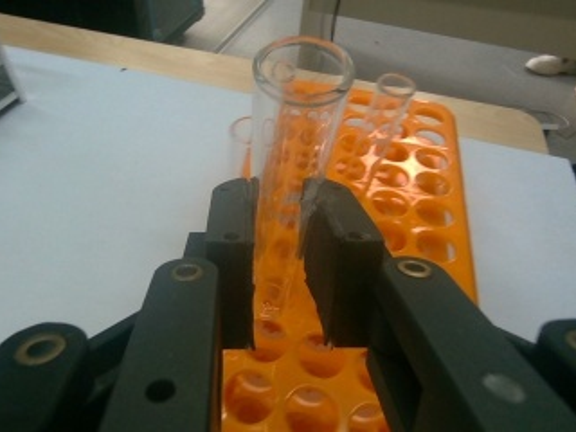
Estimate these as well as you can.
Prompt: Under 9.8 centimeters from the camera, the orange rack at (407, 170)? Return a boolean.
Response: False

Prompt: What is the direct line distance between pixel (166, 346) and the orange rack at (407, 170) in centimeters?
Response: 20.0 centimeters.

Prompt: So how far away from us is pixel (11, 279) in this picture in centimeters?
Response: 20.9 centimeters.

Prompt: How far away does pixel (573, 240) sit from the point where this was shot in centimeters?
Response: 27.6 centimeters.

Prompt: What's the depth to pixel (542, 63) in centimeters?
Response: 199.0 centimeters.

